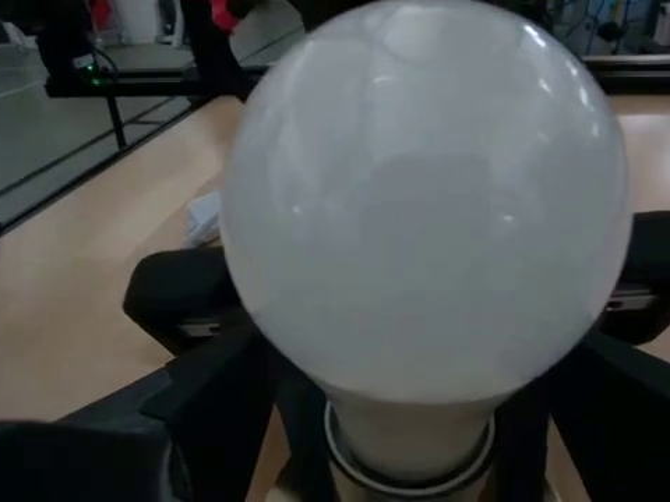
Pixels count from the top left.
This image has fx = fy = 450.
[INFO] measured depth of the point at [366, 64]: 2.5 inches
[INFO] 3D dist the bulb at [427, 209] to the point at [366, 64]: 0.9 inches
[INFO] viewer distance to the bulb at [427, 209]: 2.2 inches
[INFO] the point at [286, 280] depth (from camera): 2.4 inches
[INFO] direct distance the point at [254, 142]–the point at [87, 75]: 29.1 inches
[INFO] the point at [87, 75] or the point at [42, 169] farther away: the point at [42, 169]
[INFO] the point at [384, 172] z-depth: 2.3 inches
